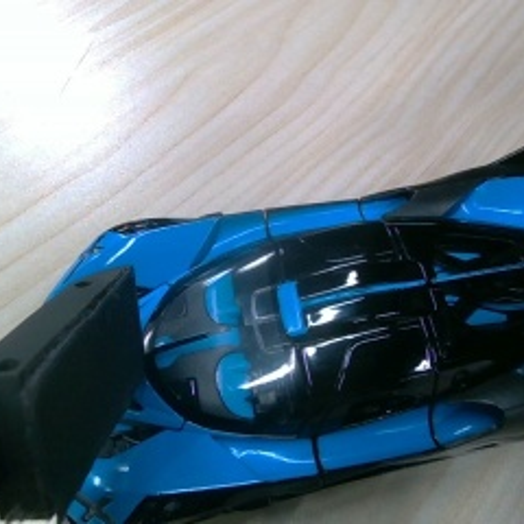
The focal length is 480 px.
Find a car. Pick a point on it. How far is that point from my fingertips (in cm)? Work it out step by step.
Where the fingertips would meet: at (330, 293), depth ≈ 11.4 cm
Car: at (337, 313), depth ≈ 9.4 cm
Forward = object depth - fingertip depth = 9.4 - 11.4 = -2.0 cm
Right of the fingertips ≈ 0.0 cm
Down from the fingertips ≈ 0.3 cm
Total distance = sqrt(forward^2 + right^2 + down^2) = sqrt((-2.0)^2 + 0.0^2 + 0.3^2) = 2.0 cm
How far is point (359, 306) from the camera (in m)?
0.095
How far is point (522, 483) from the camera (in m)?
0.111
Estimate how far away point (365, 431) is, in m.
0.093
